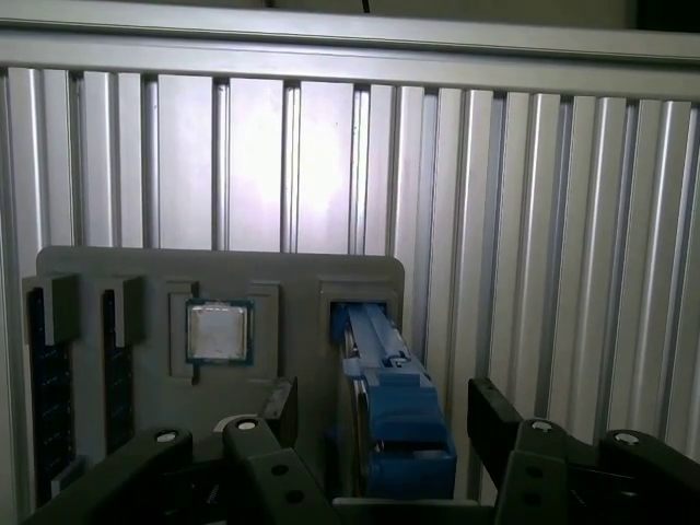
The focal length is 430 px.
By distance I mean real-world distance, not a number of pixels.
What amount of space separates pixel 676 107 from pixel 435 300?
181 mm

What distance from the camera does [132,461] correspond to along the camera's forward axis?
8.6 centimetres

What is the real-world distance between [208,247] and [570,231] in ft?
0.695

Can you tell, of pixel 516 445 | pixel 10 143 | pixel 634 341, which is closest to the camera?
pixel 516 445

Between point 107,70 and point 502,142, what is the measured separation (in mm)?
223

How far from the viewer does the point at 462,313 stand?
0.844 ft

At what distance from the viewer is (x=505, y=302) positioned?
0.258m

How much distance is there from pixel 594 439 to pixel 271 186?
255 mm

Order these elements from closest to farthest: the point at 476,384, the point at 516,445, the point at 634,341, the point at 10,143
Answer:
the point at 516,445 < the point at 476,384 < the point at 10,143 < the point at 634,341

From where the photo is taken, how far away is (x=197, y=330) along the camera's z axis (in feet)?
0.762

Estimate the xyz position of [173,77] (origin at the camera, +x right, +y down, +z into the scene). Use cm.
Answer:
(-9.7, -10.4, 23.4)

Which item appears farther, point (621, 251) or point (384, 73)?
point (621, 251)

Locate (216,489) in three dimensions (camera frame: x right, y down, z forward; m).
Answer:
(-0.031, 0.051, 0.099)

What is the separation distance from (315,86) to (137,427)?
21.8 centimetres

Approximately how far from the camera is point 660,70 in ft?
0.811

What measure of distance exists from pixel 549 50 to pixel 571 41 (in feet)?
0.045

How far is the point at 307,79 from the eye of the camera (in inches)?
9.39

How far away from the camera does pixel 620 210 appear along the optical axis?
257mm

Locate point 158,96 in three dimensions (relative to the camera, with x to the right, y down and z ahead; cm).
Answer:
(-10.6, -9.4, 23.6)

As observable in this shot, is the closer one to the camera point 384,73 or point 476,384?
point 476,384

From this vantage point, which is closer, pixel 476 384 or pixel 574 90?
pixel 476 384

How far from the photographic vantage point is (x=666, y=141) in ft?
0.830

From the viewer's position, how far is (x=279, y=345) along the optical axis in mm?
245
